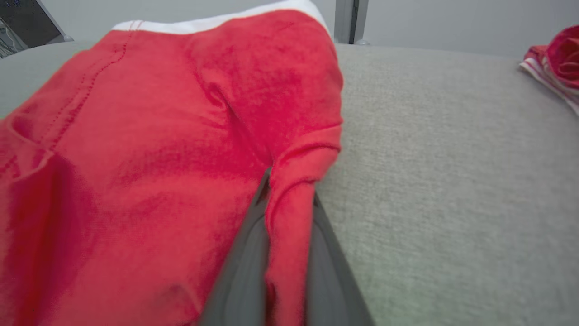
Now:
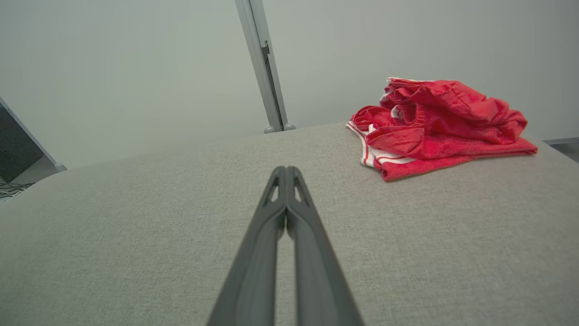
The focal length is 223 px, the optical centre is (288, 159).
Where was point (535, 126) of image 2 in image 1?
out of view
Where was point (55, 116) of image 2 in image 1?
out of view
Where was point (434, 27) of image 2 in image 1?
out of view
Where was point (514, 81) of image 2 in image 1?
out of view
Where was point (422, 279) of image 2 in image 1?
out of view
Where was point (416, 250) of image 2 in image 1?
out of view
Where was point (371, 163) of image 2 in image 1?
out of view
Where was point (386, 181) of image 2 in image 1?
out of view
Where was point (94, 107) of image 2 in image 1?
out of view
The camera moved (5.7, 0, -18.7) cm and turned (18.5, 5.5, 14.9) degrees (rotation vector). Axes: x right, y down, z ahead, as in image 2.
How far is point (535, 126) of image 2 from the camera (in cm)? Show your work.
Same point in image 1: out of view, so can't triangulate
Depth by eye ~ 68.4 cm
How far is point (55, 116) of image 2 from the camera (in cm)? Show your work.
Same point in image 1: out of view, so can't triangulate
Depth by eye ~ 80.8 cm
